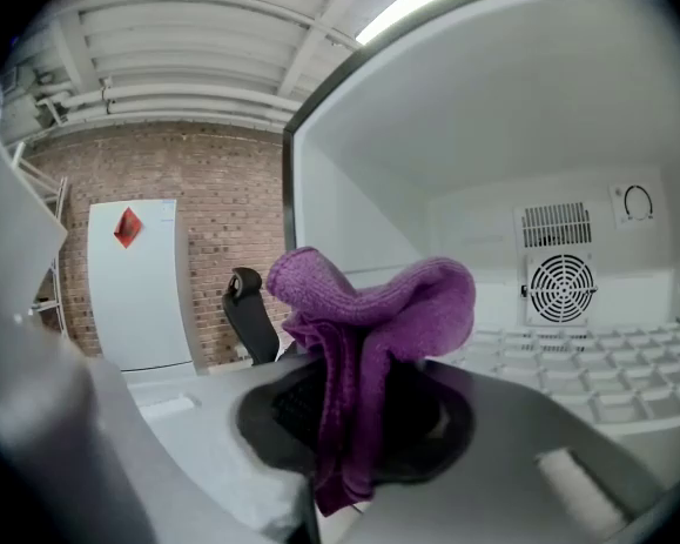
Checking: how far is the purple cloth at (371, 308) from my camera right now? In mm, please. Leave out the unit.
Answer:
84
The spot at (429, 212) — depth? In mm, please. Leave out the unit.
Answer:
220
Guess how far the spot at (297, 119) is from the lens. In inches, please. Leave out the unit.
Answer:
4.4
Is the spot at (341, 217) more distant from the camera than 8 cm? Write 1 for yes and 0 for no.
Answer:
1
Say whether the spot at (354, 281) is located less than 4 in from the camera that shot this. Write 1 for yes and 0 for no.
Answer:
0
